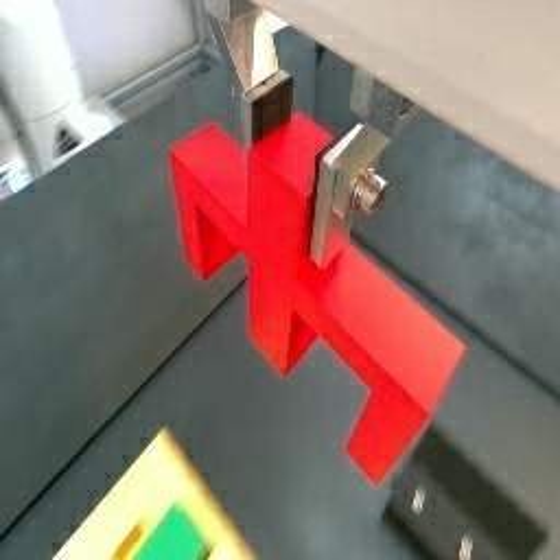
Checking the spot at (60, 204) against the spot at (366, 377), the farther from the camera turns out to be the spot at (60, 204).
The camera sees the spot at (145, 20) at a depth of 31.4 inches.
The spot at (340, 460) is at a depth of 15.0 inches.
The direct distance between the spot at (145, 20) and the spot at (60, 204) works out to 23.1 inches.
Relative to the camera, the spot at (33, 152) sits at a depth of 18.0 inches.
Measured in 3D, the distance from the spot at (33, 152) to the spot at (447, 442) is 22.6 inches.
